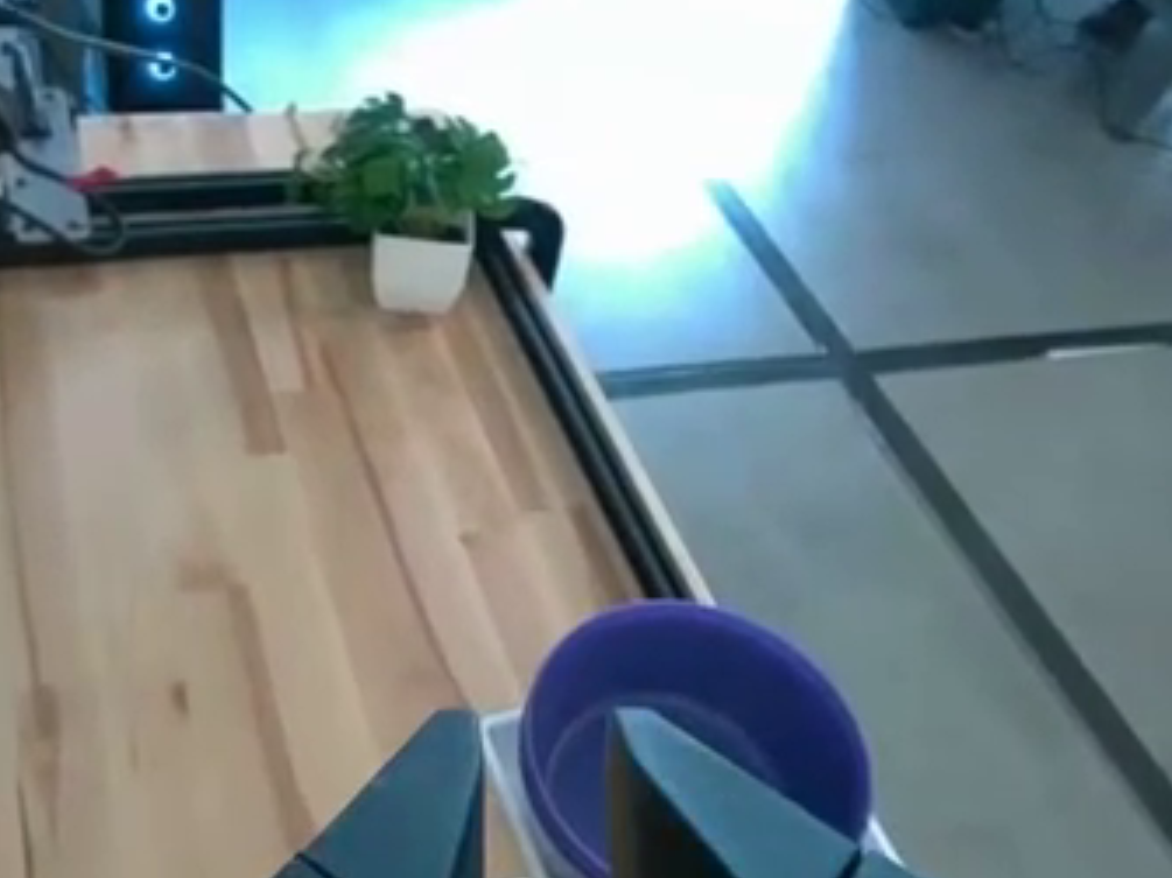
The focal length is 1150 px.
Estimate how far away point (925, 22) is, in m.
3.291
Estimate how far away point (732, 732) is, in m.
0.438
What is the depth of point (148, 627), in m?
0.621
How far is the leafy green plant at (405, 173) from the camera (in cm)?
74.9
